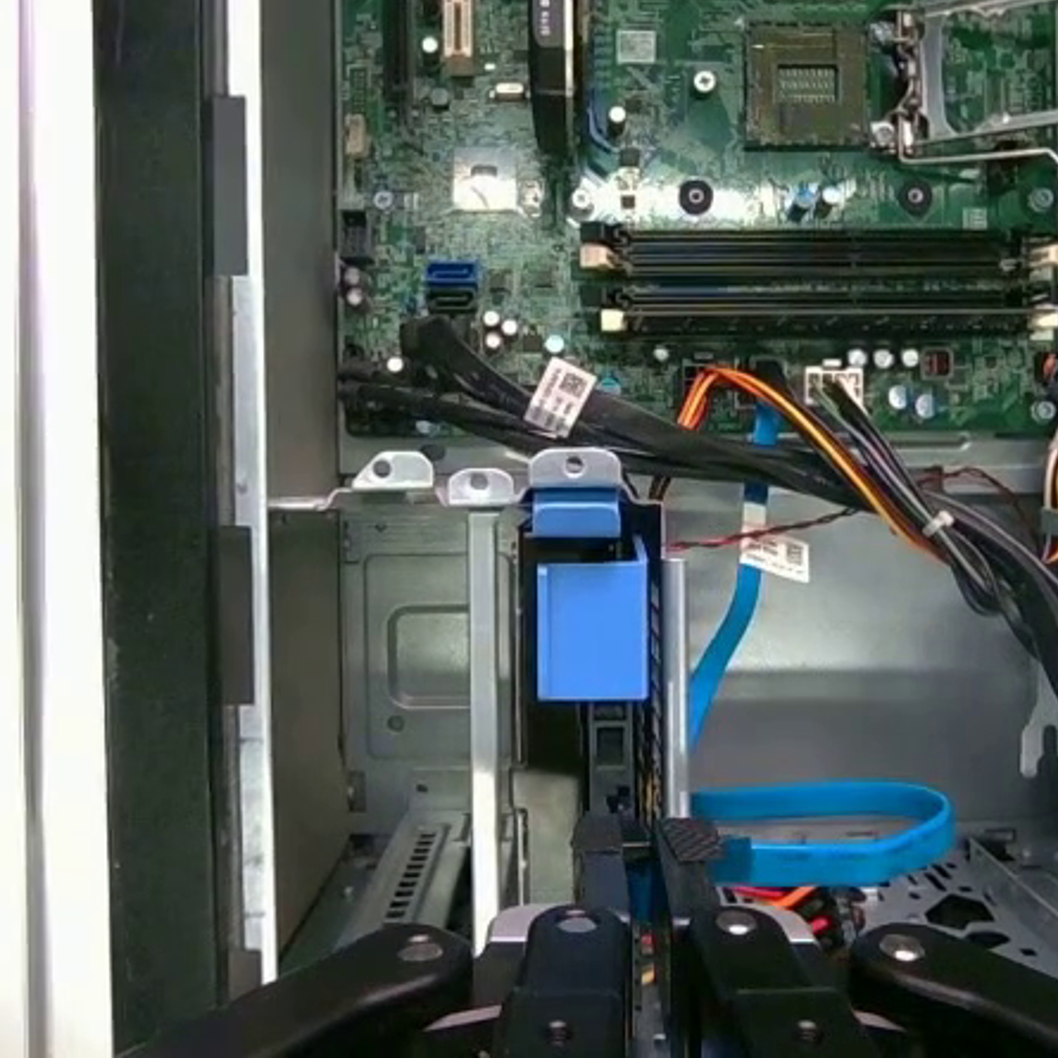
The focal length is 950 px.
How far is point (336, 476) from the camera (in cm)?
32.1
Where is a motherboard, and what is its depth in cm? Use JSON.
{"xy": [619, 160], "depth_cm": 32.0}
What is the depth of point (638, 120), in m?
0.322
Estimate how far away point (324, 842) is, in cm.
28.5
